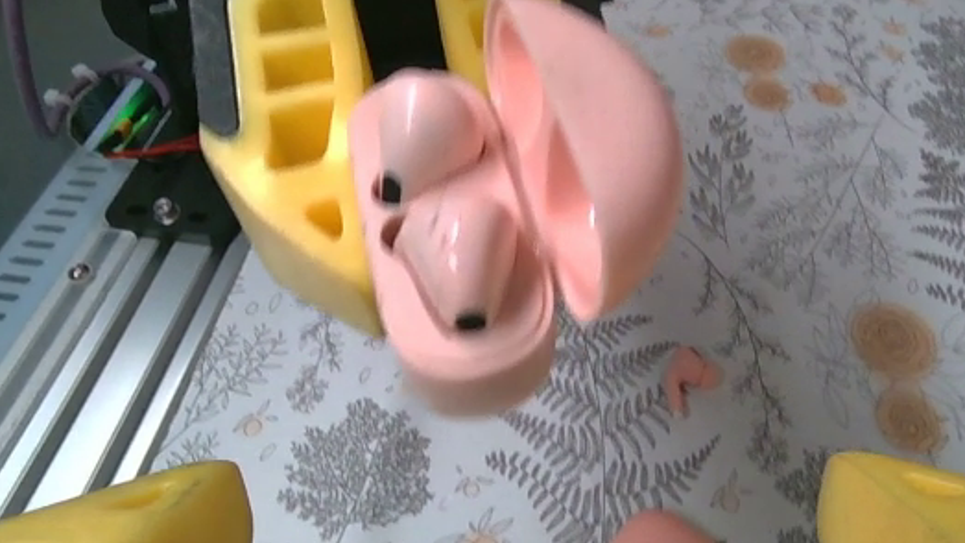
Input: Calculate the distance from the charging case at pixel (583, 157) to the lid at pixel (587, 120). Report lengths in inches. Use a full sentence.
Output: The lid at pixel (587, 120) lies at a distance from the charging case at pixel (583, 157) of about 0.2 in.
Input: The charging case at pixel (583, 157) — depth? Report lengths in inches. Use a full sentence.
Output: The depth of the charging case at pixel (583, 157) is 2.9 in.
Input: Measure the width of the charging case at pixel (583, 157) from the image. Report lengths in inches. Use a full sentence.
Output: The real-world width of the charging case at pixel (583, 157) is close to 1.7 in.
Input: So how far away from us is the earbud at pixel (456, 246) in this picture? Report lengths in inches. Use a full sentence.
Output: The distance from the camera to the earbud at pixel (456, 246) is 3.1 in.
